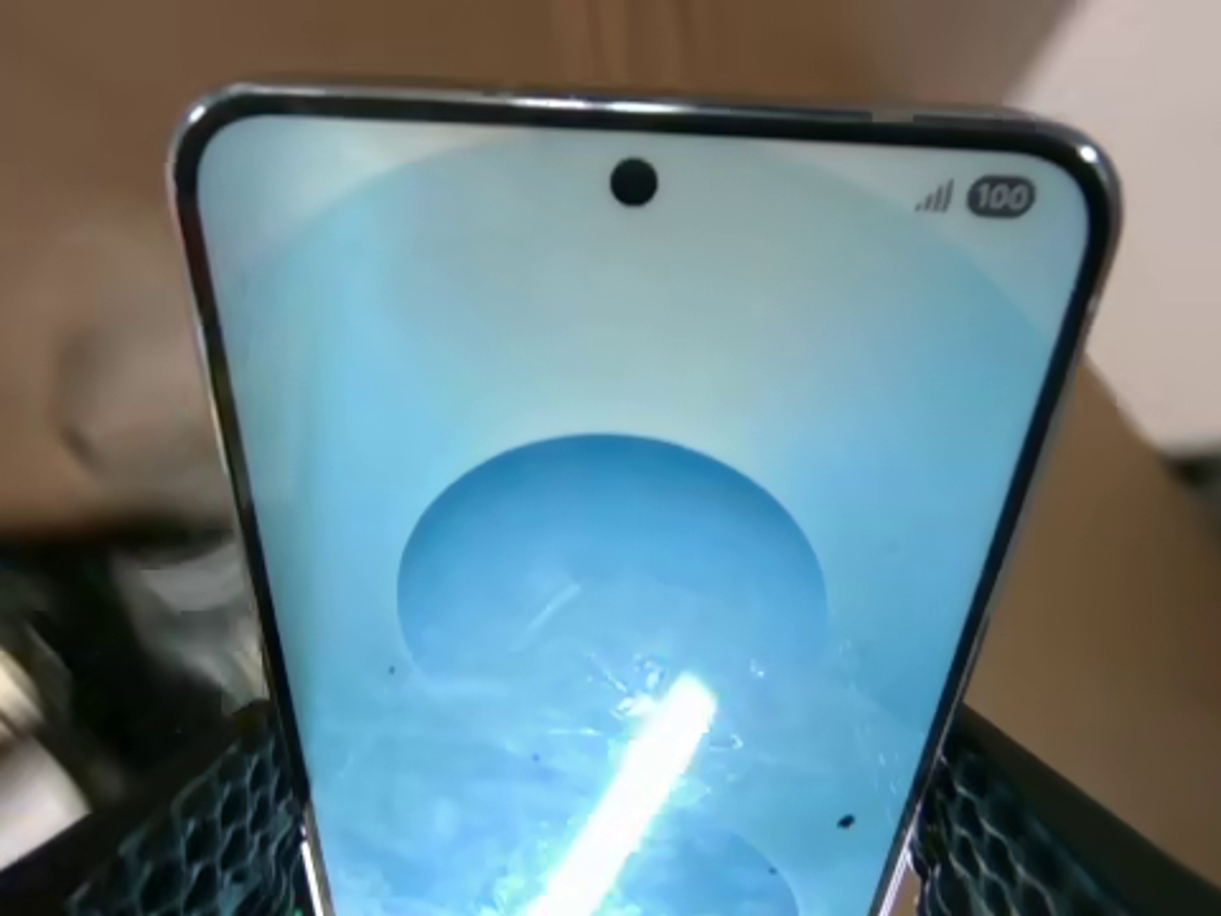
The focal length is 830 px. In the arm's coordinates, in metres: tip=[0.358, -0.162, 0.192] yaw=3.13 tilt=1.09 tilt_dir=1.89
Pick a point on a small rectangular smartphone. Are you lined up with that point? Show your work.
Small rectangular smartphone: at (642, 344)
Spot straight below the gripper: (585, 751)
Gap right in the image ≈ 0.025 m
Gap up in the image ≈ 0.033 m
Image right, in the arm's axes = (cos(yaw), sin(yaw)) = (cos(3.13), sin(3.13)) = (-1.000, 0.012)
Image up, in the arm's axes = (-sin(yaw), cos(yaw)) = (-0.012, -1.000)
Move = gap right · image right + gap up · image up = 0.025 · (-1.000, 0.012) + 0.033 · (-0.012, -1.000) = (-0.025, -0.033) m
Goal = tip + move = (0.358, -0.162) + (-0.025, -0.033) = (0.333, -0.195) m
Length of the move = √((-0.025)² + (-0.033)²) = 0.041 m
Lined up (within 0.02 m)? 0.041 ≥ 0.02, so no
